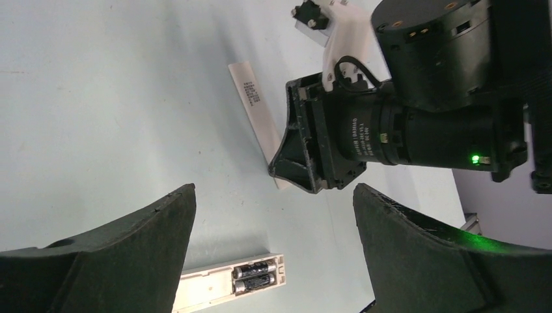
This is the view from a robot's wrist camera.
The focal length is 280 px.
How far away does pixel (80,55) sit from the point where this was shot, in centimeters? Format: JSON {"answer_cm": 22.2}
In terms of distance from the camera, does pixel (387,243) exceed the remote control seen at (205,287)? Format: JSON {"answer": false}
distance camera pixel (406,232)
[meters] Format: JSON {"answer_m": 0.089}
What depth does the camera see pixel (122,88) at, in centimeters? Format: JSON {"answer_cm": 23.7}
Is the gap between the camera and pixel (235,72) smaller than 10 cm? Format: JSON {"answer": false}
